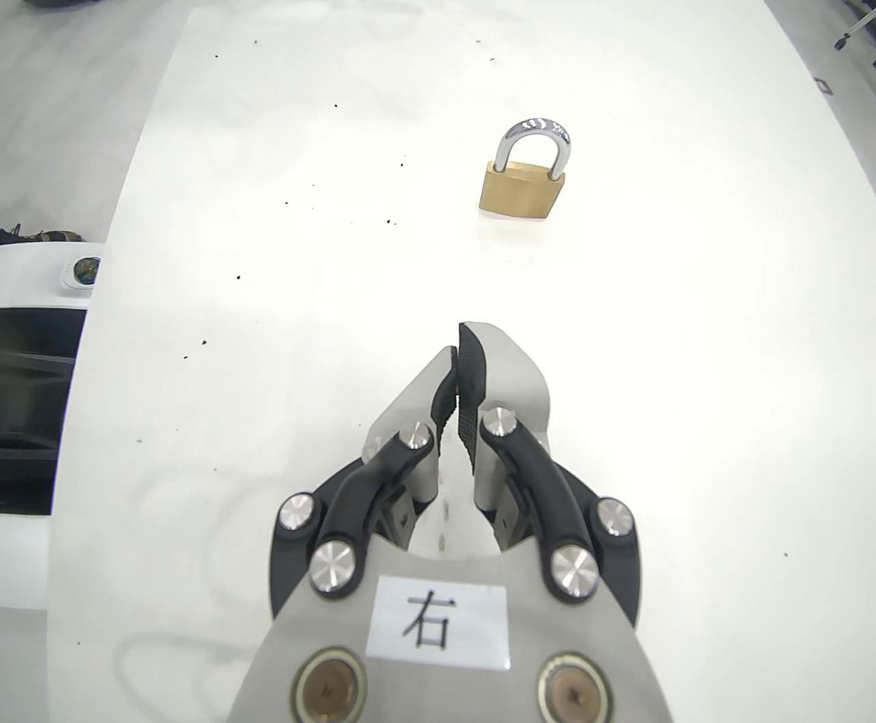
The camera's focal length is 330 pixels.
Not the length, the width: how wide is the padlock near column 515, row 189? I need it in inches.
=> 1.6 inches.
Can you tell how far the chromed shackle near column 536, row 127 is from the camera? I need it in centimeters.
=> 15.6 centimeters.
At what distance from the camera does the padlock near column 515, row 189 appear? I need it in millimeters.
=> 192 millimeters.
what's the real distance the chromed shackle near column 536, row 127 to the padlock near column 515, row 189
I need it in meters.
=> 0.039 meters.
